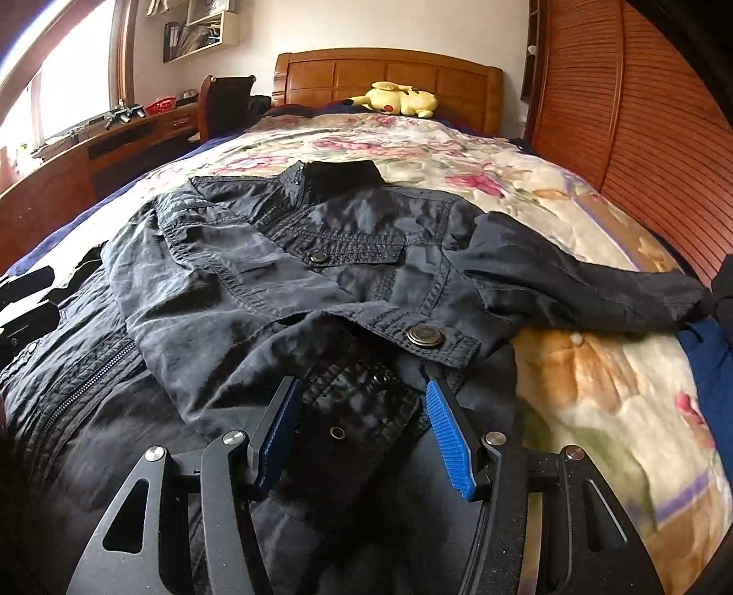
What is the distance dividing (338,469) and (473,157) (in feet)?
3.220

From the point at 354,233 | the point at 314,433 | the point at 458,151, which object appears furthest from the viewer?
the point at 458,151

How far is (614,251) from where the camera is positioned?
1.193 feet

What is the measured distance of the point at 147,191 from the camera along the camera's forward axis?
55.5 centimetres

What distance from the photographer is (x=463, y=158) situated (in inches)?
30.58

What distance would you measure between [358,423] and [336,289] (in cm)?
11.1

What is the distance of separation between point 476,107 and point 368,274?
191.0 cm

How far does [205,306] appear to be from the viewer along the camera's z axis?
193 mm

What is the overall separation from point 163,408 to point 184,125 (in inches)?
78.23

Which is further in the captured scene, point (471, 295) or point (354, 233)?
point (354, 233)

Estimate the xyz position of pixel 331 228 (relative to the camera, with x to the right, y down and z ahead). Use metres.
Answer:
(-0.043, -0.100, 0.313)

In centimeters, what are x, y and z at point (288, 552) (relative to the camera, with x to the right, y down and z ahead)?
(-3.5, 10.0, 9.0)

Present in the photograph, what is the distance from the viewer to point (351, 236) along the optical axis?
0.983 ft

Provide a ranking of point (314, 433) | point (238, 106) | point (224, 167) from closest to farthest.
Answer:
point (314, 433) < point (224, 167) < point (238, 106)

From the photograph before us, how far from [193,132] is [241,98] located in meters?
0.499

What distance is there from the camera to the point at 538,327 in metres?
0.219

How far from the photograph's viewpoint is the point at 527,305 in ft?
0.680

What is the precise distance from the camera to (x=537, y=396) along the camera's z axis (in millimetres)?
177

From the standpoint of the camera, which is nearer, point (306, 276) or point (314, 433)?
point (314, 433)

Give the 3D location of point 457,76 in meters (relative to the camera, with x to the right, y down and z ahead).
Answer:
(0.560, -1.558, 1.323)

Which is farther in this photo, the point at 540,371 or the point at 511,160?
the point at 511,160

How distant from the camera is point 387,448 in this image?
12.9 centimetres

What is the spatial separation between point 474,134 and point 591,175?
2.608ft
